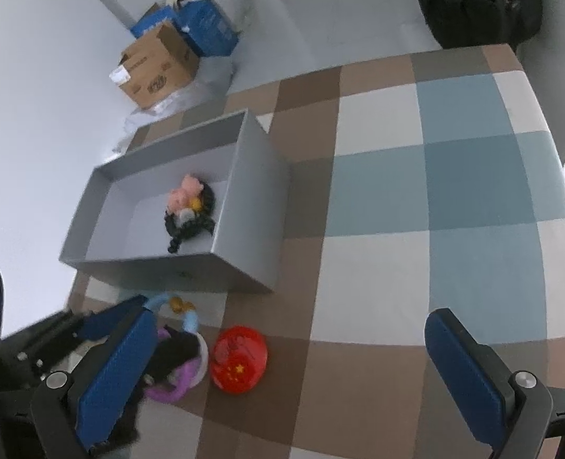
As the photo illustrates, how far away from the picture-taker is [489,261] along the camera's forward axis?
0.139 meters

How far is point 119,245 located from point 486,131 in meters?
0.321

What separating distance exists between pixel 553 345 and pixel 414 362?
0.237ft

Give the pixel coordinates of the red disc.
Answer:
[240,358]

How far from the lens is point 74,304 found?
293 millimetres

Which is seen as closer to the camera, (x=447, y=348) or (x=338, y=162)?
(x=447, y=348)

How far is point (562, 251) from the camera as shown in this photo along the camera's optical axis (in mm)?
118

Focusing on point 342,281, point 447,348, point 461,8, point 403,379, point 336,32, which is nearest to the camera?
point 447,348

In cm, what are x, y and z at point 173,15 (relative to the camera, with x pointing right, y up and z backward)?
(-42.8, 81.6, -98.8)

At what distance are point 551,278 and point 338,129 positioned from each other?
175 mm

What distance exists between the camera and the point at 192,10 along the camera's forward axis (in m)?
1.056

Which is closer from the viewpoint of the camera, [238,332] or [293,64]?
[238,332]

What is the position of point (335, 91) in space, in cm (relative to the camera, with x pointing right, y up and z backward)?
(4.3, 11.4, -24.7)

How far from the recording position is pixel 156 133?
0.358m

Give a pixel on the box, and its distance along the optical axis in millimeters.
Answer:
[191,256], 153 millimeters

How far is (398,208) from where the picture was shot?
178mm

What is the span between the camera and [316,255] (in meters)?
0.191

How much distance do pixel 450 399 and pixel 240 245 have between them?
13.1 cm

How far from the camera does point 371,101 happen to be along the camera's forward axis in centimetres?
22.5
